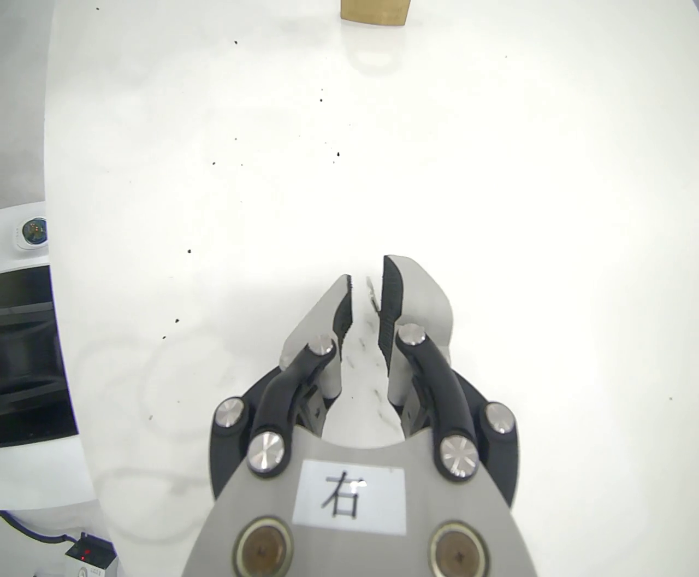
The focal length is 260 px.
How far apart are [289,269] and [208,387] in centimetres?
8.2

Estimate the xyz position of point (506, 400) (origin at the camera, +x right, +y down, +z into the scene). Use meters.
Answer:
(0.092, 0.076, 0.149)

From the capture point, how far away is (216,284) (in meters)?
0.150

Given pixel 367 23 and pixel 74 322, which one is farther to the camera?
pixel 367 23

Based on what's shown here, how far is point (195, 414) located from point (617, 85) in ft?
1.208

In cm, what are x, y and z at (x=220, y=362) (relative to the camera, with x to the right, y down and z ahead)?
(-7.5, 5.1, 14.5)

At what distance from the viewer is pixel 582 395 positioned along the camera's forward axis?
0.152 m

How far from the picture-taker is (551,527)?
0.143 meters

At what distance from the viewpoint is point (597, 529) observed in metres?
0.144

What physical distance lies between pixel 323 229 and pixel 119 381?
152 mm

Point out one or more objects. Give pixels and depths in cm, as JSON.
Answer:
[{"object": "small silvery key", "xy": [373, 295], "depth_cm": 15.1}]

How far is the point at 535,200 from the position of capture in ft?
0.535

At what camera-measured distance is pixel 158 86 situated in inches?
6.31

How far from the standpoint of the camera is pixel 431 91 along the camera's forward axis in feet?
0.549

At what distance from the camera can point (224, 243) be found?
15.2cm

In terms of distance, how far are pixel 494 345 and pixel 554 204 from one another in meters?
0.099
